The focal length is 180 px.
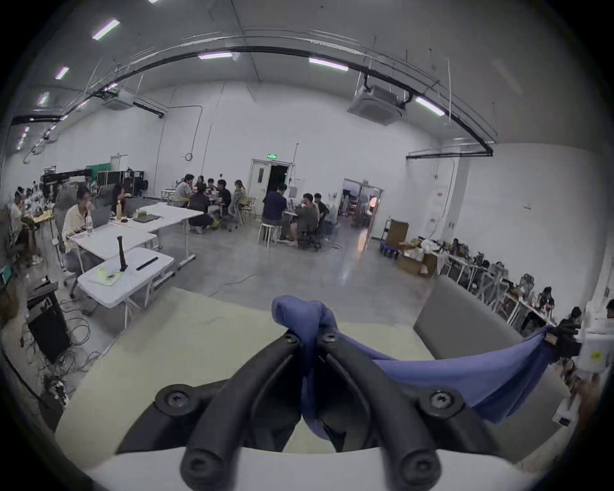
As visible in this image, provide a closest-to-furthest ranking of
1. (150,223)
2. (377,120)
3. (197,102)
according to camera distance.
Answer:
(150,223) < (377,120) < (197,102)

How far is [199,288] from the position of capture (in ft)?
6.25

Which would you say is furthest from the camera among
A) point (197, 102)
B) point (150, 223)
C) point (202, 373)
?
point (197, 102)

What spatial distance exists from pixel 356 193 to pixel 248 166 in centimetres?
437.8

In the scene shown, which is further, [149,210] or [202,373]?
[149,210]

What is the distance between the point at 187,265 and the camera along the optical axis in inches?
91.19

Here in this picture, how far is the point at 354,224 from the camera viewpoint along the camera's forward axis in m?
7.54

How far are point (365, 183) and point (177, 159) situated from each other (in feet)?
25.01

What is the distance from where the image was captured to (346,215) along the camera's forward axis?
7.53m

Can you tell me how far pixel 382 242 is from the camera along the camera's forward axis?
5.57 metres

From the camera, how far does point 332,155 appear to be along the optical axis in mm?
6146

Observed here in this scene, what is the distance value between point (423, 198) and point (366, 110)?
5.56 meters

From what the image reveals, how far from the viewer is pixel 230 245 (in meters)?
3.42

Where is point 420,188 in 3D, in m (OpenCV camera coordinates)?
(4.901, -2.498, 6.680)

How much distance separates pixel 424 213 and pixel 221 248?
804.4 centimetres

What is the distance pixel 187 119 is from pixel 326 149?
584.5 centimetres

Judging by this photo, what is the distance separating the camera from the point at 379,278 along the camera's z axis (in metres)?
3.54

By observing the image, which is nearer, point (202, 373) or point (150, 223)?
point (202, 373)

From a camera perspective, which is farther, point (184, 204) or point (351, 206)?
point (351, 206)

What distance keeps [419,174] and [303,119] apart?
5217mm

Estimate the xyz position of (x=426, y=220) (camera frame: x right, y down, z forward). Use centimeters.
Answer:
(530.4, -115.8, 698.6)

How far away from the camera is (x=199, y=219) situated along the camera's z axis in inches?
134.99

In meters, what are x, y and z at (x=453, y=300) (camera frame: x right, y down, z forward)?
(0.993, 0.371, 0.938)
